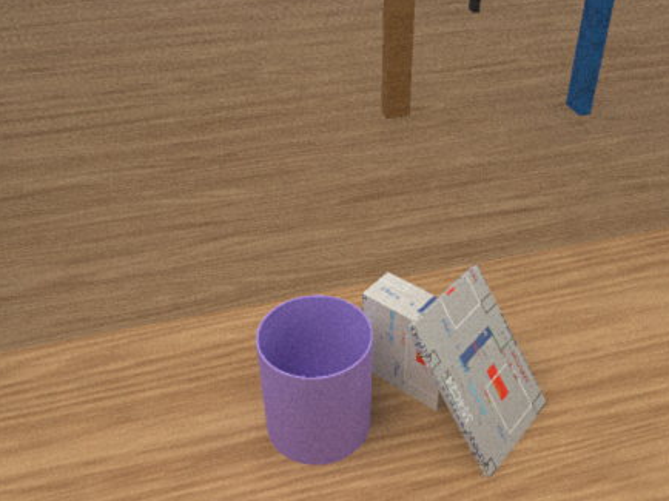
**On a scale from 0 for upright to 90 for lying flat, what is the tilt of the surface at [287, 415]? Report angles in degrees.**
1

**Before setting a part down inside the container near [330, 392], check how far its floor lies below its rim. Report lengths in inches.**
4.4

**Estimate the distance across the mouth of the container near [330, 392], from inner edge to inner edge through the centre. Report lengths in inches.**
3.8

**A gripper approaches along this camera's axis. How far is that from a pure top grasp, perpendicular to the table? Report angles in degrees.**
52

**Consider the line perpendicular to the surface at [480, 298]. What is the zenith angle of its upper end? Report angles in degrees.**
54

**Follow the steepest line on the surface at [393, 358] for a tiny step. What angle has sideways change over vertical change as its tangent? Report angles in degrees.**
0

